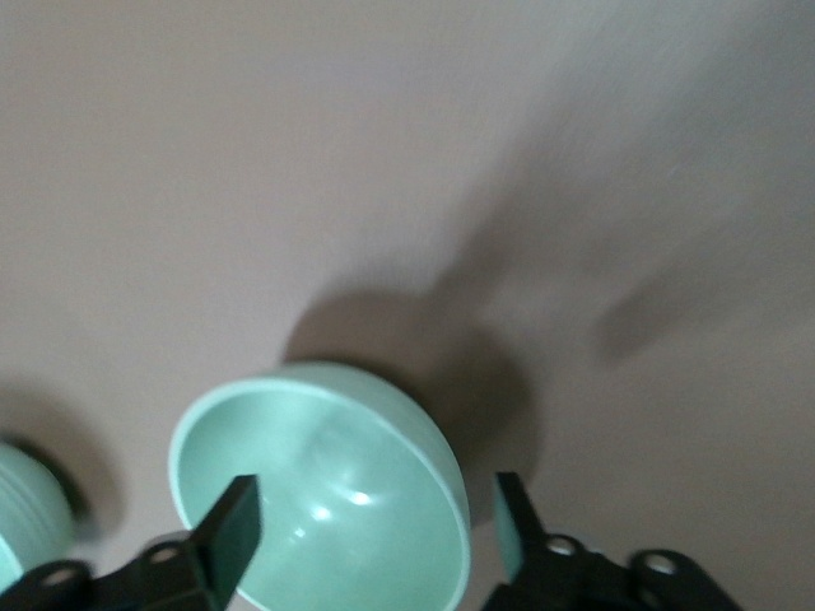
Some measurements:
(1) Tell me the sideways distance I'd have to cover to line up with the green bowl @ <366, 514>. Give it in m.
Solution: From here, 0.01 metres left.
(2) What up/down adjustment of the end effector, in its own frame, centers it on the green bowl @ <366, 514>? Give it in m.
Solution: You'd move 0.05 metres down.
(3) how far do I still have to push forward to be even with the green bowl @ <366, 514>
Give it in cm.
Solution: Still 7 centimetres.
